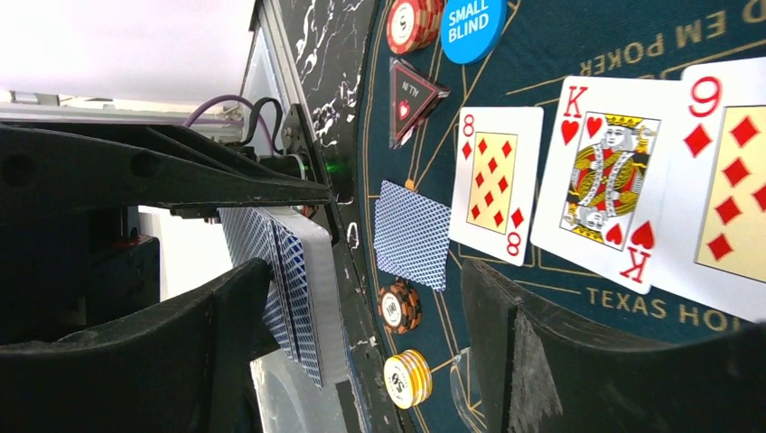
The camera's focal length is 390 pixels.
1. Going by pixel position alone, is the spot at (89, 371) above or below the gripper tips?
In the photo, the spot at (89, 371) is below the gripper tips.
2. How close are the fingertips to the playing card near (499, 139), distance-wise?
The playing card near (499, 139) is 127 millimetres away.
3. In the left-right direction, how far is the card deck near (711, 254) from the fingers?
That's 130 millimetres to the right.
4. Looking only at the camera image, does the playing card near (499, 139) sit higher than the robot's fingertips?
Yes.
